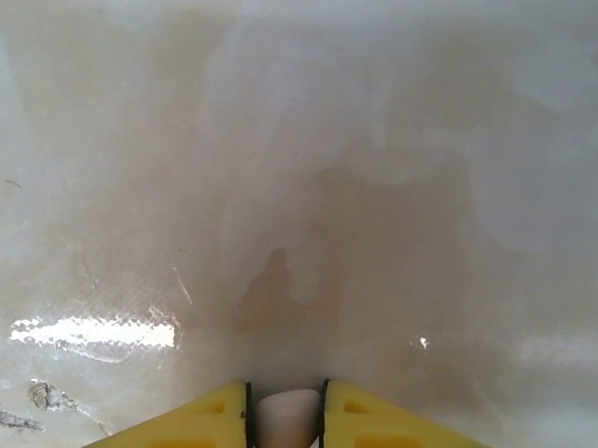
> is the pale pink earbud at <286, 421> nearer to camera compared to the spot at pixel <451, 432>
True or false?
false
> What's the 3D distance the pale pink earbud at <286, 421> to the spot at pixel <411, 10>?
about 82 millimeters
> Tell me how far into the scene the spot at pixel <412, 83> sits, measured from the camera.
about 79 millimeters
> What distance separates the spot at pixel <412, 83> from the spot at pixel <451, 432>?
about 59 millimeters
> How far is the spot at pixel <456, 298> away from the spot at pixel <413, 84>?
about 42 millimeters
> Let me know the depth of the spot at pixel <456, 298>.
about 88 millimeters
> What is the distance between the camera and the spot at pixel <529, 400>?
about 94 millimeters
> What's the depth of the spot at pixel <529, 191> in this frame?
about 84 millimeters
